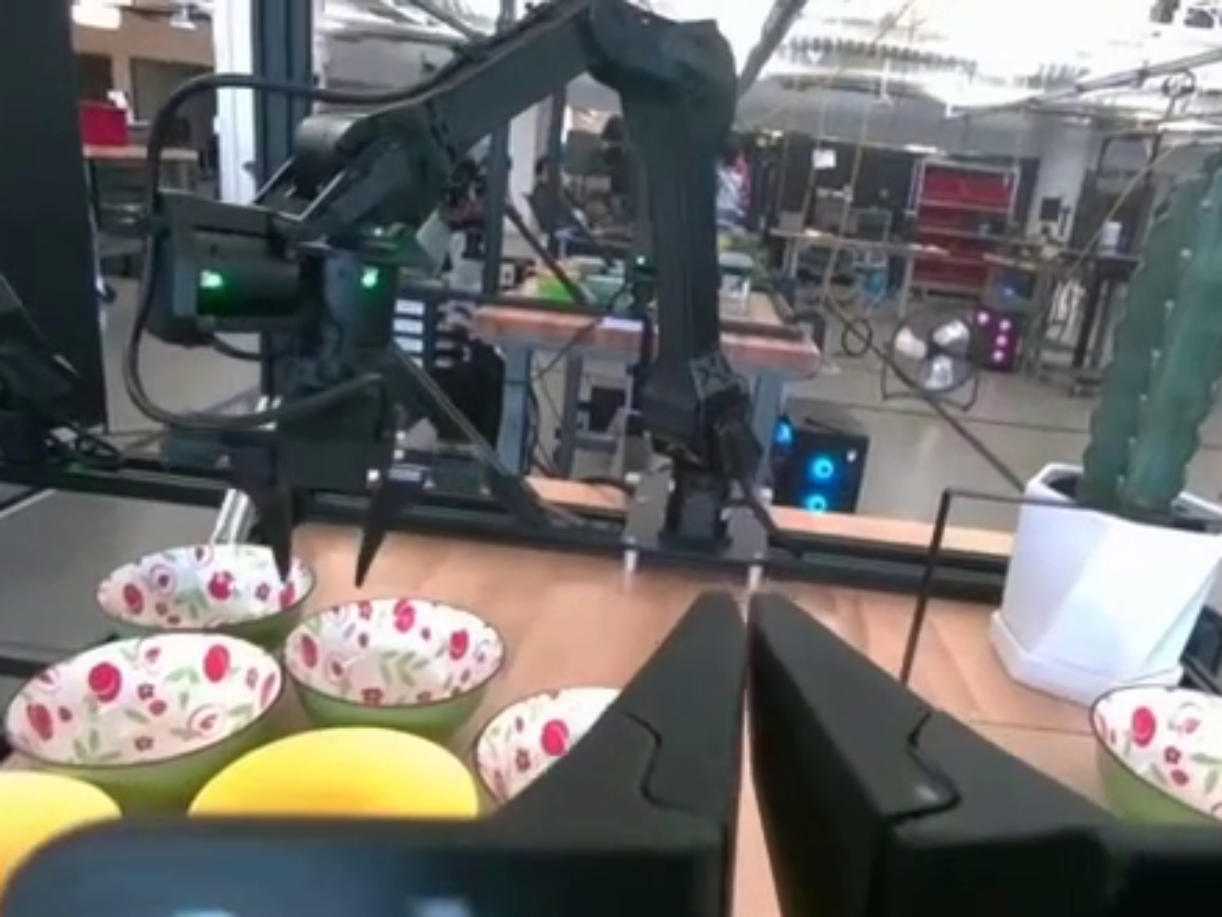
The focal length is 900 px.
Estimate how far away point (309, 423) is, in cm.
49.6
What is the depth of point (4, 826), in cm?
35.6
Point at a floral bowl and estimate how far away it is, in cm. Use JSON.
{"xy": [137, 718], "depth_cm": 45.3}
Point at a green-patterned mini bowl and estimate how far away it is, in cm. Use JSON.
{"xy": [198, 587], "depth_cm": 55.7}
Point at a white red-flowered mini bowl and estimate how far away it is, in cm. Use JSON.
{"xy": [390, 657], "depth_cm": 52.8}
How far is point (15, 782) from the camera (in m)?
0.366
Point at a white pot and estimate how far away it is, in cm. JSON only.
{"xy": [1112, 579], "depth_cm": 58.0}
